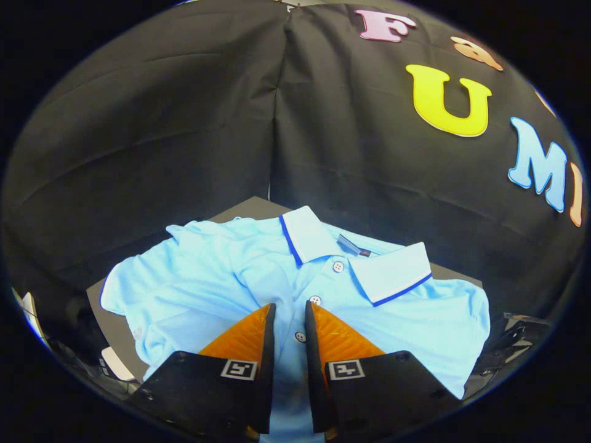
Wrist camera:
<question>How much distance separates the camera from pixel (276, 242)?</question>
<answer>About 19.5 centimetres from the camera.</answer>
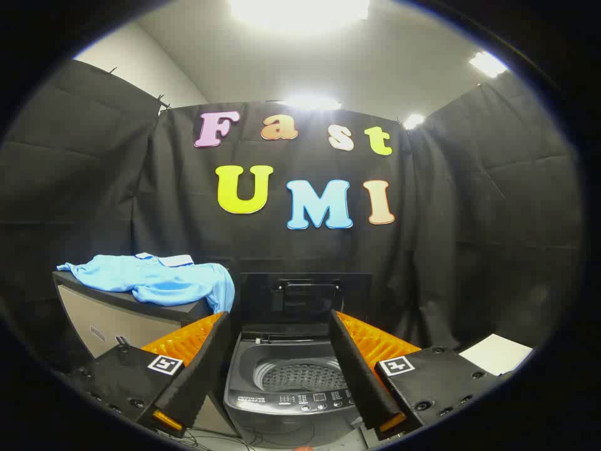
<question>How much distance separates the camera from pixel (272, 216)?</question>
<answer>About 104.6 centimetres from the camera.</answer>
